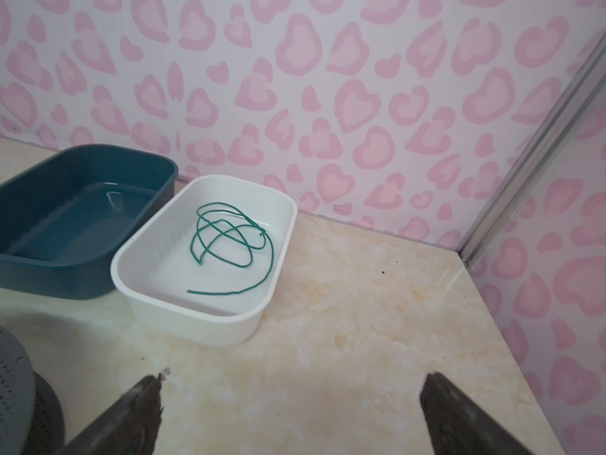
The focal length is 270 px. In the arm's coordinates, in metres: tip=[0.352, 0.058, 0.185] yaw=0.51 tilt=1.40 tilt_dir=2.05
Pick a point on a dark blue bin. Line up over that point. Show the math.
Dark blue bin: at (40, 233)
Where the gripper would land: below the picture
Offset right in the picture ≈ -0.300 m
Offset up in the picture ≈ 0.244 m
Picture right, in the arm's axes = (cos(yaw), sin(yaw)) = (cos(0.51), sin(0.51)) = (0.873, 0.488)
Picture up, in the arm's axes = (-sin(yaw), cos(yaw)) = (-0.488, 0.873)
Move = offset right × picture right + offset up × picture up = -0.300 × (0.873, 0.488) + 0.244 × (-0.488, 0.873) = (-0.381, 0.067) m
Goal = tip + move = (0.352, 0.058) + (-0.381, 0.067) = (-0.029, 0.125) m
Distance to move = √((-0.381)² + 0.067²) = 0.387 m
Already lined up (within 0.02 m)? 0.387 ≥ 0.02, so no
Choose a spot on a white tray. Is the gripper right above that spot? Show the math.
White tray: at (155, 269)
Where the gripper would land: below the picture
Offset right in the picture ≈ -0.138 m
Offset up in the picture ≈ 0.202 m
Picture right, in the arm's axes = (cos(yaw), sin(yaw)) = (cos(0.51), sin(0.51)) = (0.873, 0.488)
Picture up, in the arm's axes = (-sin(yaw), cos(yaw)) = (-0.488, 0.873)
Move = offset right × picture right + offset up × picture up = -0.138 × (0.873, 0.488) + 0.202 × (-0.488, 0.873) = (-0.219, 0.109) m
Goal = tip + move = (0.352, 0.058) + (-0.219, 0.109) = (0.133, 0.167) m
Distance to move = √((-0.219)² + 0.109²) = 0.245 m
Lined up (within 0.02 m)? 0.245 ≥ 0.02, so no
